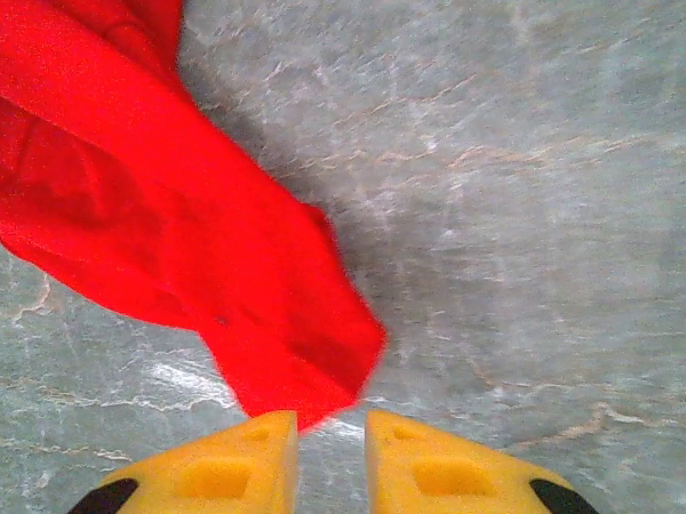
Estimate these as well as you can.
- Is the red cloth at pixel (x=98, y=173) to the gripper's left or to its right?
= left
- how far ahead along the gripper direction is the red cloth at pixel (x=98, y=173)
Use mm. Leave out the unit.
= 96
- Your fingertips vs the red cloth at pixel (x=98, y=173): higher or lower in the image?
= lower
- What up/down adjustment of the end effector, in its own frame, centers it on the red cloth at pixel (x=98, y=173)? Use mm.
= up 30
